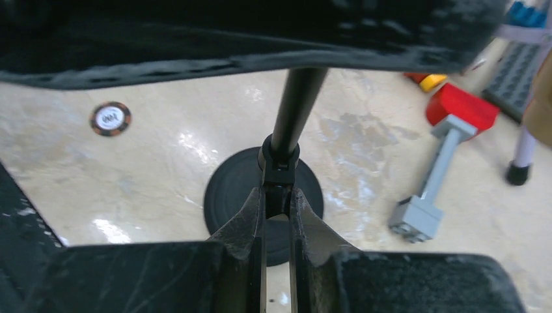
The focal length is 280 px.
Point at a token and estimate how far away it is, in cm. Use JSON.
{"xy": [112, 117], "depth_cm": 29.3}
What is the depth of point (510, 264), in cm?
27.9
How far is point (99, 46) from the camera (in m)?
0.043
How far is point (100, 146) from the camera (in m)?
0.283
